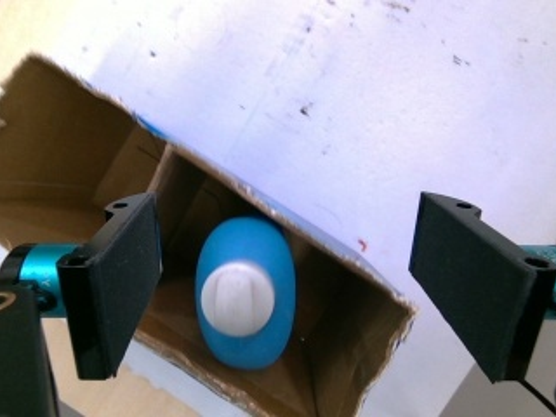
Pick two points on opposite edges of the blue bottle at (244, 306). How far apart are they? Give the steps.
Real span ≈ 7.9 cm
Endpoints: (244, 218), (244, 367)
Apparent span = 367 - 218 = 149 px
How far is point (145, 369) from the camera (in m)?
0.371
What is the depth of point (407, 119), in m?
0.344
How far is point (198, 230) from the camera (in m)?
0.361
